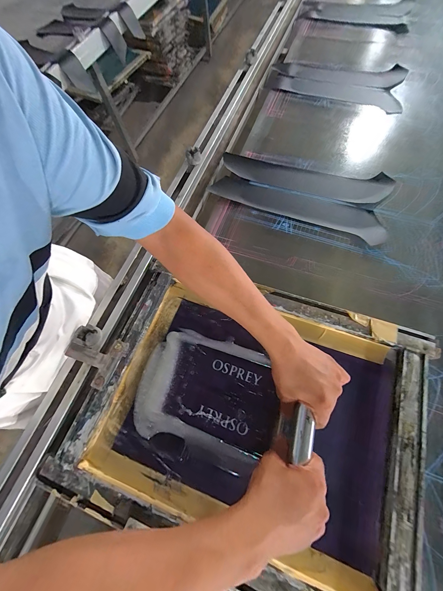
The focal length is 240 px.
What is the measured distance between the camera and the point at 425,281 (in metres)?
0.485

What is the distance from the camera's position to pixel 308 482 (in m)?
0.275

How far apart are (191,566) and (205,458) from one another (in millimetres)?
196

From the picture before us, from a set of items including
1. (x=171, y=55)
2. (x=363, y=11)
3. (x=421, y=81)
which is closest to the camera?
(x=421, y=81)

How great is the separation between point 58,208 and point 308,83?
94.6 cm

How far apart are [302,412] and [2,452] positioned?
153.7 centimetres

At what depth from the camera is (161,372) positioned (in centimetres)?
45.9

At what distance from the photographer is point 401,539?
330 millimetres

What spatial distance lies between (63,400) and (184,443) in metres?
0.226

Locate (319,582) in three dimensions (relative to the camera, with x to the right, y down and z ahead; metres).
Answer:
(0.132, 0.380, 0.336)

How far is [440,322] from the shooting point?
0.449 meters

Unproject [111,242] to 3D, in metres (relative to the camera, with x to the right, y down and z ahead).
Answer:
(-0.683, -0.334, 1.530)

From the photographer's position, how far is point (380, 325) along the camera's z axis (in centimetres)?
43.4

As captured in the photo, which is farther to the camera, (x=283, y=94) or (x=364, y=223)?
(x=283, y=94)

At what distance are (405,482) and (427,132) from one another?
86.9 centimetres

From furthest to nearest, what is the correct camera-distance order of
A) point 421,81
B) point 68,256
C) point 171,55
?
1. point 171,55
2. point 421,81
3. point 68,256

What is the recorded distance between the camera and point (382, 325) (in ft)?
1.425

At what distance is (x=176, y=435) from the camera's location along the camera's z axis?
0.423 m

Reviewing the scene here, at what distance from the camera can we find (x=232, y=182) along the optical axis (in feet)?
2.056

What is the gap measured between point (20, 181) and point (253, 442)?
449 mm

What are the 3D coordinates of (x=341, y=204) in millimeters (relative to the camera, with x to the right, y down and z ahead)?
(297, -224, 570)

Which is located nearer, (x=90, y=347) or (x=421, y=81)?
(x=90, y=347)

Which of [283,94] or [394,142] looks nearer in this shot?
[394,142]
